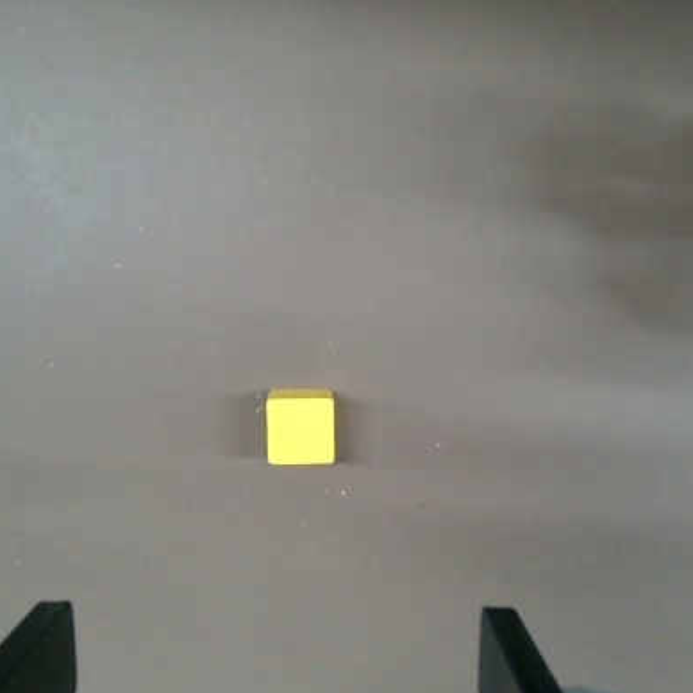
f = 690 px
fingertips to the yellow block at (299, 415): 0.348 meters
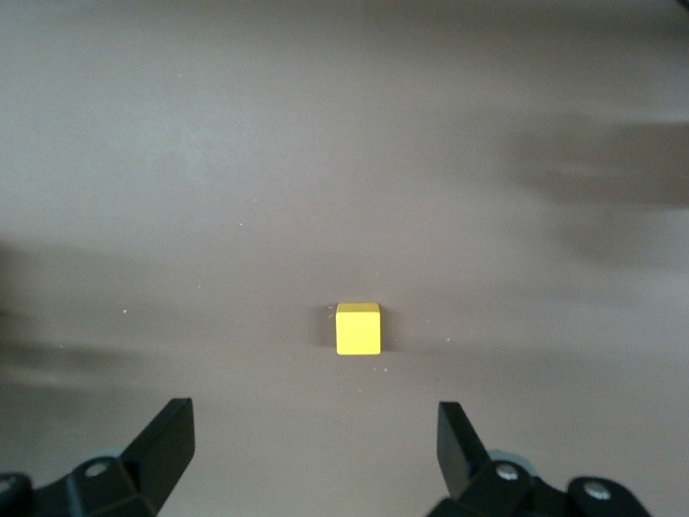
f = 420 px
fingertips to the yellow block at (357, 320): 0.306 meters
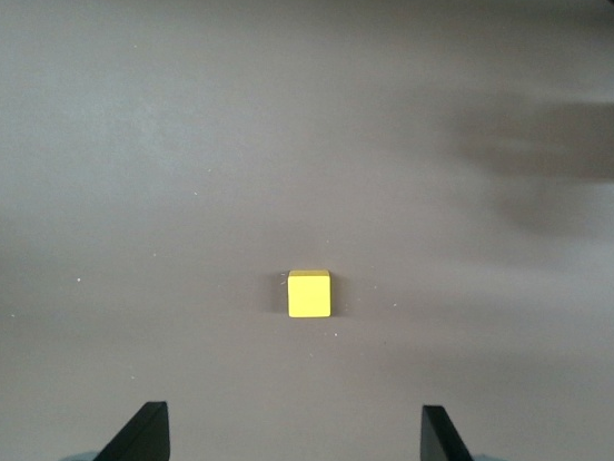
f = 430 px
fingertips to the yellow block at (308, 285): 0.348 meters
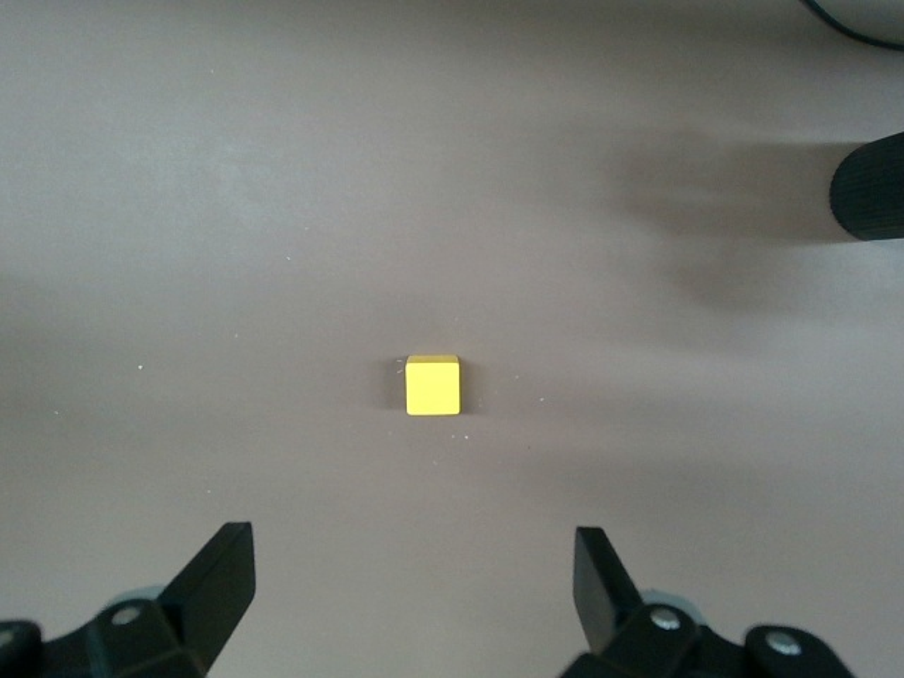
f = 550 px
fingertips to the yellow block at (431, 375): 0.348 meters
